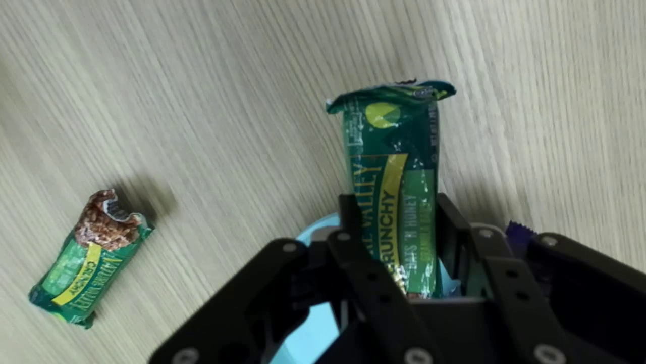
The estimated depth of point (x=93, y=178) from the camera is 252 millimetres.
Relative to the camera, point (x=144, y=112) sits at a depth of 232 millimetres.
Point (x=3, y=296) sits 296 millimetres from the camera.
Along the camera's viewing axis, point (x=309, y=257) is 121 millimetres out.
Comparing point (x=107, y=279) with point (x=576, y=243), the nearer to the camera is point (x=576, y=243).
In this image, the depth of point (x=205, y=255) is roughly 266 millimetres.
